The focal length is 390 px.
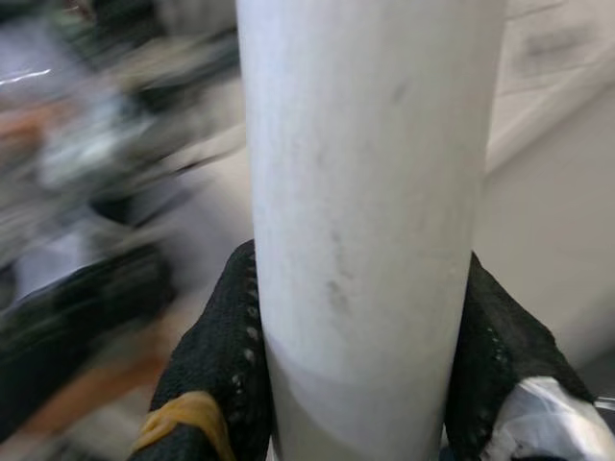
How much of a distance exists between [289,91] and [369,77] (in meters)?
0.011

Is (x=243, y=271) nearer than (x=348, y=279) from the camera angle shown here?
No

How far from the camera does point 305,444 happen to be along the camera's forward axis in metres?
0.065

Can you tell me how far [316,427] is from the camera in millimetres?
63

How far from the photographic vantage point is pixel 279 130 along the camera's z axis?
54 mm

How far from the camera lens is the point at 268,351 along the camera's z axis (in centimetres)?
6.4

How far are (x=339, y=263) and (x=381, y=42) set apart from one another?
0.098 feet

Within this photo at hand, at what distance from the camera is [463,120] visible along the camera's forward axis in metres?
0.056

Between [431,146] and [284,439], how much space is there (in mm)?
54

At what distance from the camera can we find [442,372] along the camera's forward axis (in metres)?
0.063

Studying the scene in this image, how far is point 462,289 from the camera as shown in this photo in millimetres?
60

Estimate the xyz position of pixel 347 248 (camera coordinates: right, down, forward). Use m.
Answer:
(0.005, 0.003, 0.053)

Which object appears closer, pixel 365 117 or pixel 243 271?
pixel 365 117

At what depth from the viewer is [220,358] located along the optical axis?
0.057 meters

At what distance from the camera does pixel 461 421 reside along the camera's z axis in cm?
6.4

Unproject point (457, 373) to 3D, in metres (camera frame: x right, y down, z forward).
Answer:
(0.025, 0.025, 0.066)

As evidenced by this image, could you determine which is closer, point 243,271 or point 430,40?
point 430,40

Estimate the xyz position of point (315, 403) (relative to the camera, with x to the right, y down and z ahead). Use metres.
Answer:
(0.001, 0.028, 0.061)

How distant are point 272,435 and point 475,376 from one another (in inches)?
1.44

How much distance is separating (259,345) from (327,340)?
0.013m

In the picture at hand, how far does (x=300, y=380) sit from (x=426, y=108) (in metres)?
0.045
